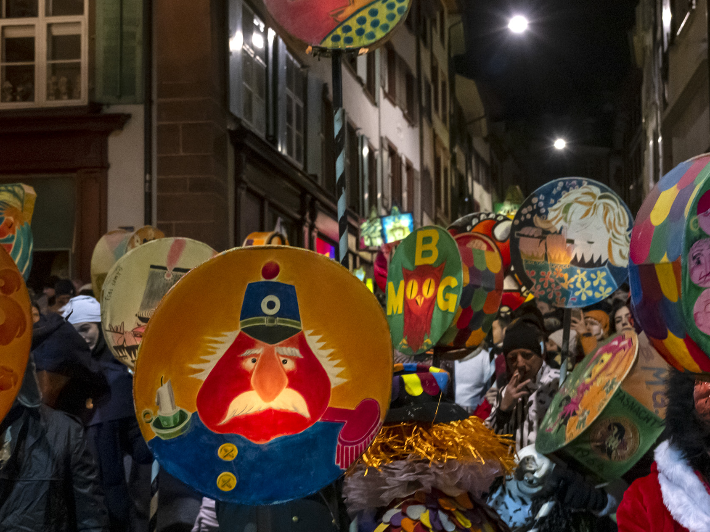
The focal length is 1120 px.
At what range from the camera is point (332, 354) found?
121 inches

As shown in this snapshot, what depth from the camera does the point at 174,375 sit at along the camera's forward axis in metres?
2.98

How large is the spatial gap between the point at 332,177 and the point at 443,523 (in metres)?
22.6

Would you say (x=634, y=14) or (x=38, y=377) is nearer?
(x=38, y=377)

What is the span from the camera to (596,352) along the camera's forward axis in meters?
4.53

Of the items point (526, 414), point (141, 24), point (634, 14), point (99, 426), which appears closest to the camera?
point (99, 426)

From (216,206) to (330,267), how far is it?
13312mm

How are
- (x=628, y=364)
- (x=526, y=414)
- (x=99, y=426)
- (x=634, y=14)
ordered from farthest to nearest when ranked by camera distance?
1. (x=634, y=14)
2. (x=526, y=414)
3. (x=99, y=426)
4. (x=628, y=364)

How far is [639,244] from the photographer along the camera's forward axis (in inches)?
121

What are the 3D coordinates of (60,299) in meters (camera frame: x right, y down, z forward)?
(-2.58, 0.30, 9.68)

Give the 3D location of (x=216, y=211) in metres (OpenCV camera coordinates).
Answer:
(-2.01, -0.79, 16.24)

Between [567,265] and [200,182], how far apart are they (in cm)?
887

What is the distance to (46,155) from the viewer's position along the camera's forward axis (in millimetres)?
15987

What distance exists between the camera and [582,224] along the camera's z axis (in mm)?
8173

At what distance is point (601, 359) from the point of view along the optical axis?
4382 millimetres

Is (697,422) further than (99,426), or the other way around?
(99,426)

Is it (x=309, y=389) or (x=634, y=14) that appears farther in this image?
(x=634, y=14)

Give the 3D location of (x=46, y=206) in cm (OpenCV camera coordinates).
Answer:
(-450, -87, 1614)

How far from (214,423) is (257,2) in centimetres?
1739

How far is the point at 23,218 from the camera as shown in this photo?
30.0ft

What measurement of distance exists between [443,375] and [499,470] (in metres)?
0.37

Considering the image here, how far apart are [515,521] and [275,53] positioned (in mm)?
15294

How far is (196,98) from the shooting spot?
16089 millimetres
